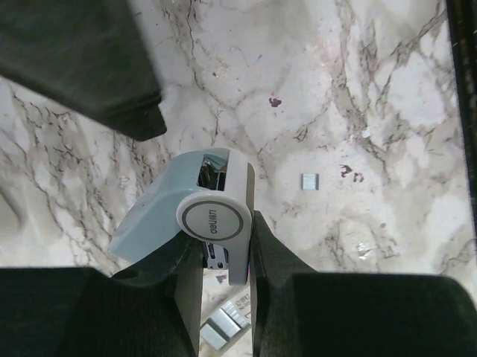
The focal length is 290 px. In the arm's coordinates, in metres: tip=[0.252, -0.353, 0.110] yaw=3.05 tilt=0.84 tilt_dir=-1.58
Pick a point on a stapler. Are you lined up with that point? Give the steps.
Stapler: at (201, 195)
Where the gripper would land, going straight down: (227, 219)
Error right in the image ~ -0.001 m
Error up in the image ~ 0.017 m
Image right, in the arm's axes = (cos(yaw), sin(yaw)) = (cos(3.05), sin(3.05)) = (-0.996, 0.091)
Image up, in the arm's axes = (-sin(yaw), cos(yaw)) = (-0.091, -0.996)
Move = error right * image right + error up * image up = -0.001 * (-0.996, 0.091) + 0.017 * (-0.091, -0.996) = (-0.001, -0.017) m
New position = tip + move = (0.252, -0.353) + (-0.001, -0.017) = (0.251, -0.370) m
Distance to move = sqrt((-0.001)**2 + (-0.017)**2) = 0.017 m
Lined up (within 0.02 m)? 0.017 < 0.02, so yes
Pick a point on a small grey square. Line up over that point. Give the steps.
Small grey square: at (310, 180)
Where the gripper would land, going straight down: (227, 219)
Error right in the image ~ 0.055 m
Error up in the image ~ 0.017 m
Image right, in the arm's axes = (cos(yaw), sin(yaw)) = (cos(3.05), sin(3.05)) = (-0.996, 0.091)
Image up, in the arm's axes = (-sin(yaw), cos(yaw)) = (-0.091, -0.996)
Move = error right * image right + error up * image up = 0.055 * (-0.996, 0.091) + 0.017 * (-0.091, -0.996) = (-0.056, -0.012) m
New position = tip + move = (0.252, -0.353) + (-0.056, -0.012) = (0.196, -0.365) m
Distance to move = sqrt((-0.056)**2 + (-0.012)**2) = 0.057 m
Lined up before the move (within 0.02 m)? 0.057 >= 0.02, so no
